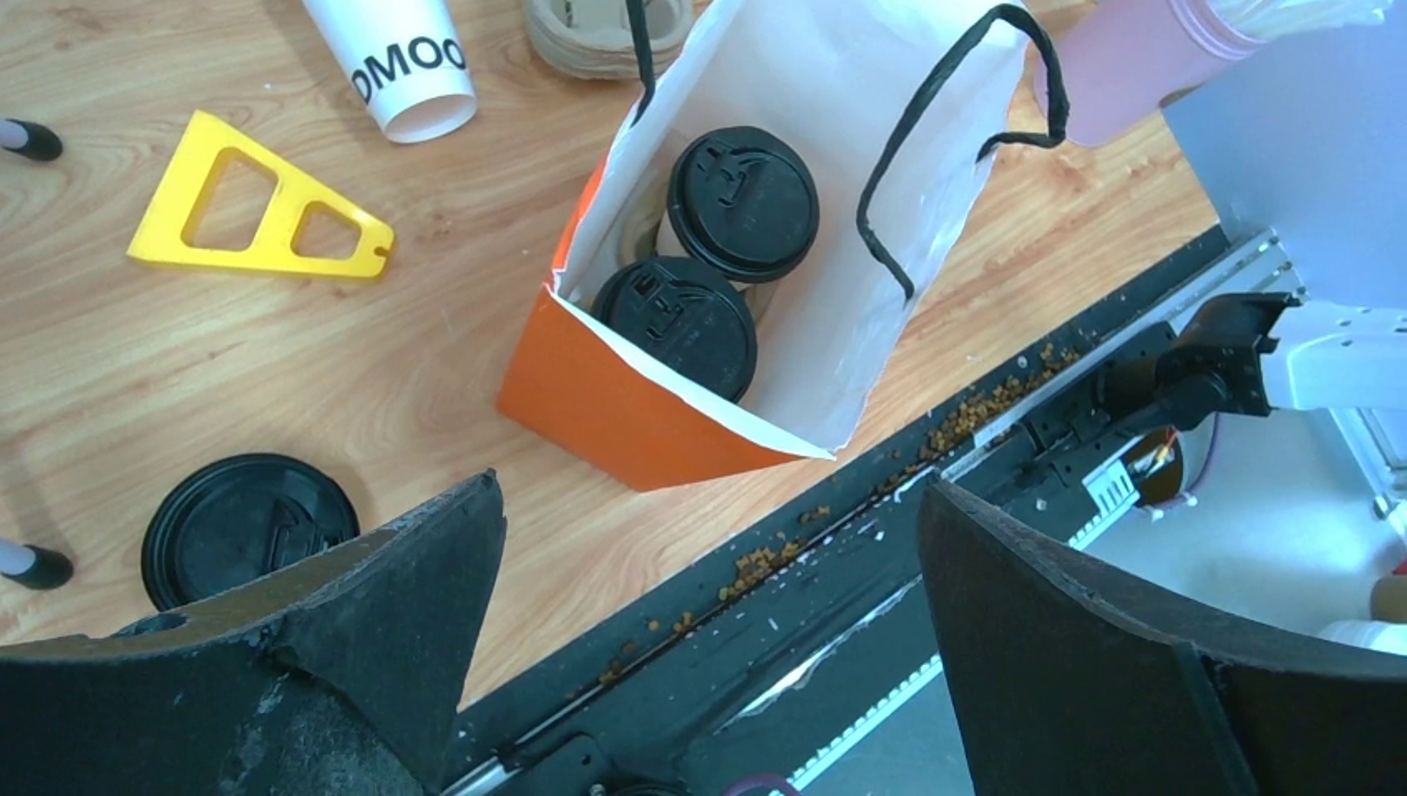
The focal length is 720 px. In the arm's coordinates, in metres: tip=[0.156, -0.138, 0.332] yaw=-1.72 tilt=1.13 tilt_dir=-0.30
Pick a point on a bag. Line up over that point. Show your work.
Bag: pixel (808, 70)
Spot straight below the gripper: (549, 533)
Gap right in the image ≈ 0.099 m
Gap up in the image ≈ 0.234 m
Image right, in the arm's axes = (cos(yaw), sin(yaw)) = (cos(-1.72), sin(-1.72)) = (-0.149, -0.989)
Image up, in the arm's axes = (-sin(yaw), cos(yaw)) = (0.989, -0.149)
Move = gap right · image right + gap up · image up = 0.099 · (-0.149, -0.989) + 0.234 · (0.989, -0.149) = (0.217, -0.133) m
Goal = tip + move = (0.156, -0.138) + (0.217, -0.133) = (0.373, -0.271) m
Length of the move = √(0.217² + (-0.133)²) = 0.255 m
Already lined up (within 0.02 m)? 0.255 ≥ 0.02, so no
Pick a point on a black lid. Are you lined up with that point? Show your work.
Black lid: pixel (256, 513)
Spot straight below the gripper: (549, 533)
Gap right in the image ≈ -0.153 m
Gap up in the image ≈ 0.005 m
Image right, in the arm's axes = (cos(yaw), sin(yaw)) = (cos(-1.72), sin(-1.72)) = (-0.149, -0.989)
Image up, in the arm's axes = (-sin(yaw), cos(yaw)) = (0.989, -0.149)
Move = gap right · image right + gap up · image up = -0.153 · (-0.149, -0.989) + 0.005 · (0.989, -0.149) = (0.028, 0.151) m
Goal = tip + move = (0.156, -0.138) + (0.028, 0.151) = (0.184, 0.013) m
Length of the move = √(0.028² + 0.151²) = 0.154 m
Lined up (within 0.02 m)? 0.154 ≥ 0.02, so no
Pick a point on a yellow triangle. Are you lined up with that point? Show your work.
Yellow triangle: pixel (213, 145)
Spot straight below the gripper: (549, 533)
Gap right in the image ≈ -0.208 m
Gap up in the image ≈ 0.216 m
Image right, in the arm's axes = (cos(yaw), sin(yaw)) = (cos(-1.72), sin(-1.72)) = (-0.149, -0.989)
Image up, in the arm's axes = (-sin(yaw), cos(yaw)) = (0.989, -0.149)
Move = gap right · image right + gap up · image up = -0.208 · (-0.149, -0.989) + 0.216 · (0.989, -0.149) = (0.245, 0.174) m
Goal = tip + move = (0.156, -0.138) + (0.245, 0.174) = (0.401, 0.036) m
Length of the move = √(0.245² + 0.174²) = 0.301 m
Lined up (within 0.02 m)? 0.301 ≥ 0.02, so no
